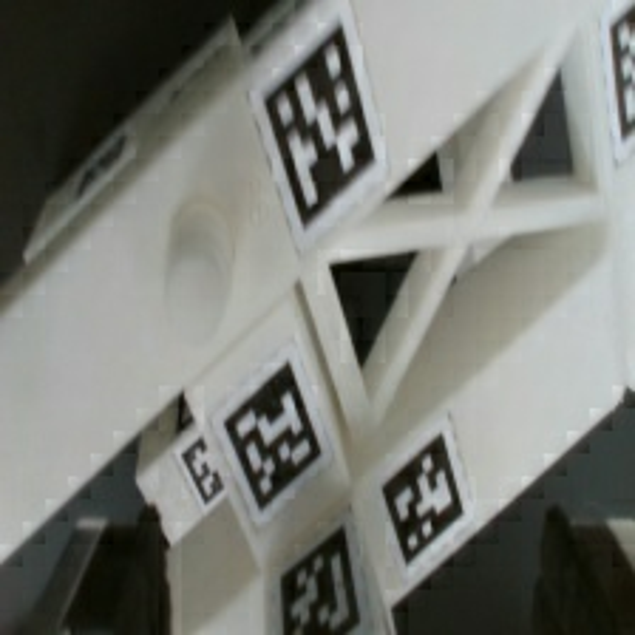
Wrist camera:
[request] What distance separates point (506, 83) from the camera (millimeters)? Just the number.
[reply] 116
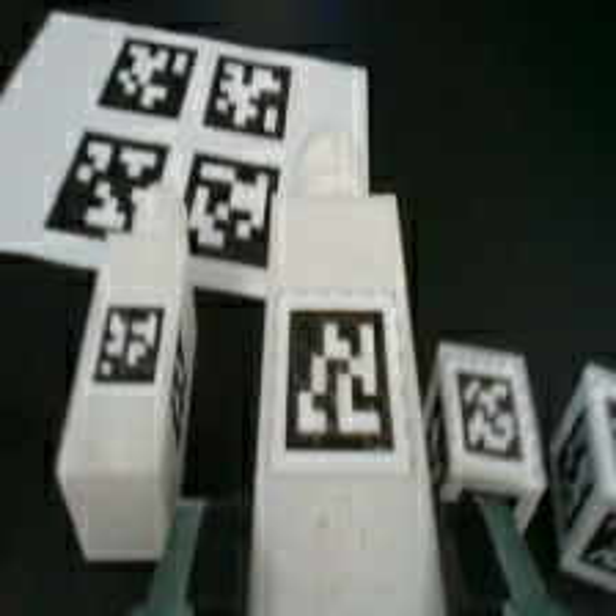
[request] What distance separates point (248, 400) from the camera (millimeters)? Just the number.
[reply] 180
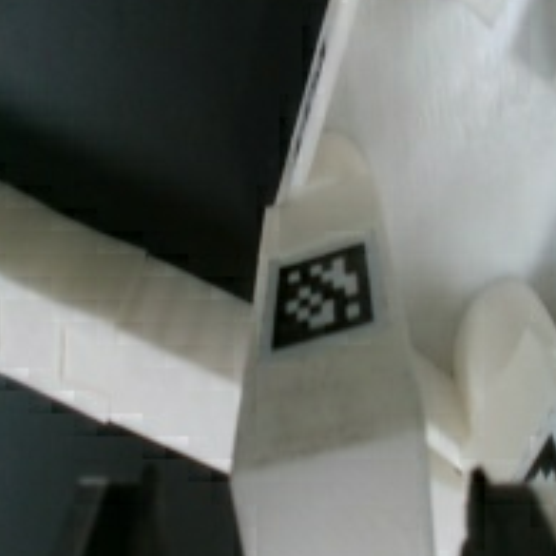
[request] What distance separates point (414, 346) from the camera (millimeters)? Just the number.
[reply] 163
